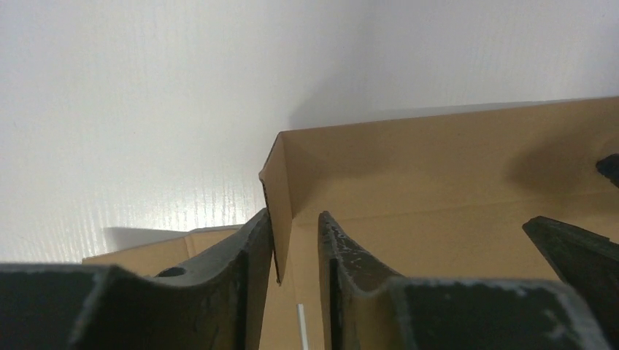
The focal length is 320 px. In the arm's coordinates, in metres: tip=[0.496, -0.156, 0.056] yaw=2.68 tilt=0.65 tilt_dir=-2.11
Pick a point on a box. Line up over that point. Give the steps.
Box: at (431, 185)
Spot straight below the gripper: (295, 191)
Offset right in the picture: about 0.082 m
Offset up in the picture: about 0.003 m
Picture right, in the arm's axes = (cos(yaw), sin(yaw)) = (cos(2.68), sin(2.68)) = (-0.895, 0.445)
Picture up, in the arm's axes = (-sin(yaw), cos(yaw)) = (-0.445, -0.895)
Move = offset right * picture right + offset up * picture up = 0.082 * (-0.895, 0.445) + 0.003 * (-0.445, -0.895) = (-0.075, 0.034) m
New position = tip + move = (0.496, -0.156) + (-0.075, 0.034) = (0.421, -0.122) m
Length of the move = sqrt((-0.075)^2 + 0.034^2) = 0.082 m
Lined up before the move (within 0.02 m)? 0.082 >= 0.02, so no
